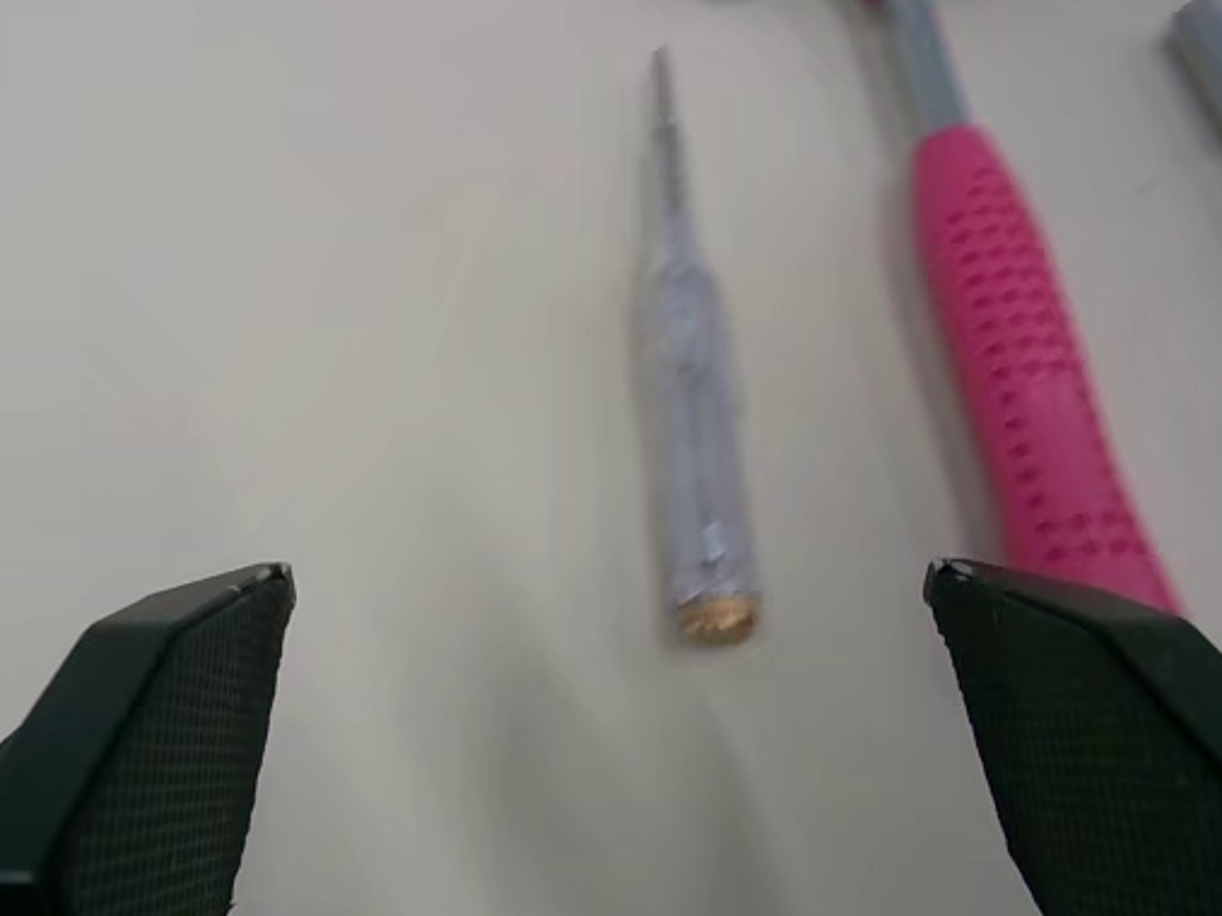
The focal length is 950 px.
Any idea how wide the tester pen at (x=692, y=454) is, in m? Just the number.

0.018

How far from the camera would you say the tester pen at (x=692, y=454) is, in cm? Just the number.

15.5

